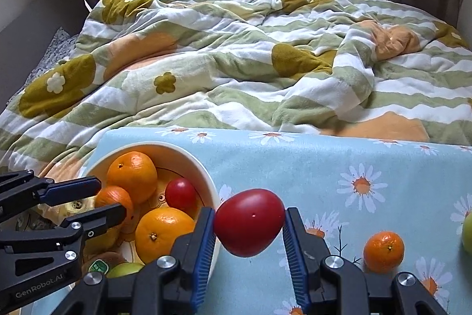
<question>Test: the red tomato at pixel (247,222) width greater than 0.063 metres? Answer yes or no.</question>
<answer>No.</answer>
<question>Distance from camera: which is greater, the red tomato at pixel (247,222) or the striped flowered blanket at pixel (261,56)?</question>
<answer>striped flowered blanket</answer>
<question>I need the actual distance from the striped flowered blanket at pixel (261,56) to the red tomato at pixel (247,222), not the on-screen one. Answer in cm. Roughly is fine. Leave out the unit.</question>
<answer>58</answer>
